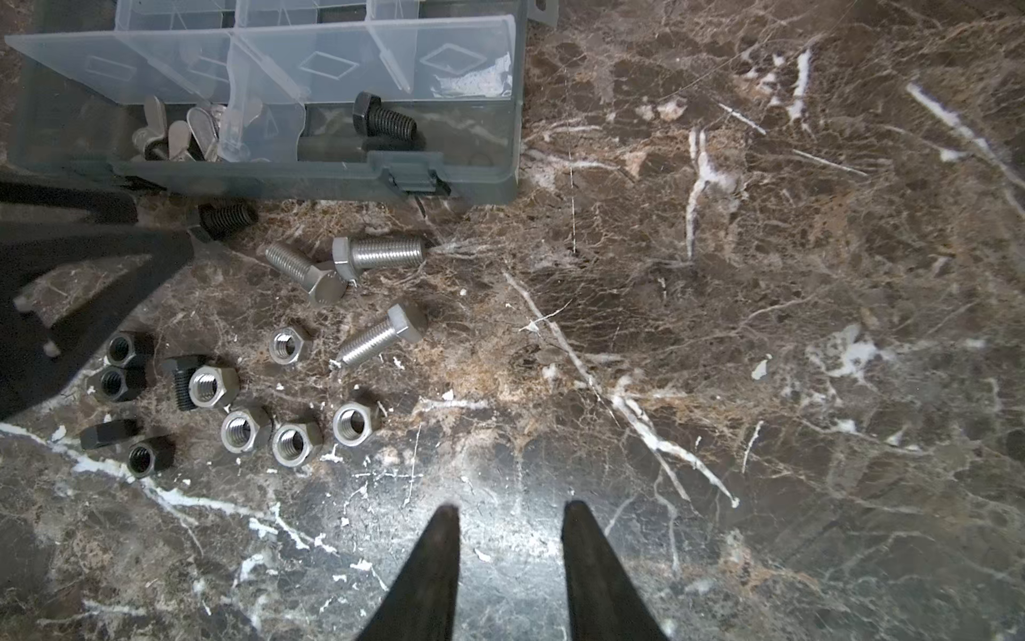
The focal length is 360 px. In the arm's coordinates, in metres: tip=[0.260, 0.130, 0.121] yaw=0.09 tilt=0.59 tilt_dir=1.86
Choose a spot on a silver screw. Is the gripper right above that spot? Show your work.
Silver screw: pixel (318, 279)
Where the gripper would land: (539, 437)
Offset right in the image ≈ -0.124 m
Offset up in the image ≈ 0.084 m
Image right, in the arm's axes = (cos(yaw), sin(yaw)) = (cos(0.09), sin(0.09)) = (0.996, 0.090)
Image up, in the arm's axes = (-sin(yaw), cos(yaw)) = (-0.090, 0.996)
Move = offset right · image right + offset up · image up = -0.124 · (0.996, 0.090) + 0.084 · (-0.090, 0.996) = (-0.131, 0.073) m
Goal = tip + move = (0.260, 0.130) + (-0.131, 0.073) = (0.129, 0.203) m
Distance to move = √((-0.131)² + 0.073²) = 0.150 m
Lined up (within 0.02 m)? 0.150 ≥ 0.02, so no
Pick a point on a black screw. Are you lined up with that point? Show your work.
Black screw: pixel (375, 121)
Where the gripper would land: (539, 437)
Offset right in the image ≈ -0.095 m
Offset up in the image ≈ 0.173 m
Image right, in the arm's axes = (cos(yaw), sin(yaw)) = (cos(0.09), sin(0.09)) = (0.996, 0.090)
Image up, in the arm's axes = (-sin(yaw), cos(yaw)) = (-0.090, 0.996)
Move = offset right · image right + offset up · image up = -0.095 · (0.996, 0.090) + 0.173 · (-0.090, 0.996) = (-0.110, 0.164) m
Goal = tip + move = (0.260, 0.130) + (-0.110, 0.164) = (0.150, 0.294) m
Distance to move = √((-0.110)² + 0.164²) = 0.197 m
Lined up (within 0.02 m)? 0.197 ≥ 0.02, so no
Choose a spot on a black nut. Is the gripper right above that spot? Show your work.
Black nut: pixel (101, 435)
Where the gripper would land: (539, 437)
Offset right in the image ≈ -0.266 m
Offset up in the image ≈ -0.002 m
Image right, in the arm's axes = (cos(yaw), sin(yaw)) = (cos(0.09), sin(0.09)) = (0.996, 0.090)
Image up, in the arm's axes = (-sin(yaw), cos(yaw)) = (-0.090, 0.996)
Move = offset right · image right + offset up · image up = -0.266 · (0.996, 0.090) + (-0.002) · (-0.090, 0.996) = (-0.265, -0.026) m
Goal = tip + move = (0.260, 0.130) + (-0.265, -0.026) = (-0.005, 0.104) m
Distance to move = √((-0.265)² + (-0.026)²) = 0.266 m
Lined up (within 0.02 m)? 0.266 ≥ 0.02, so no
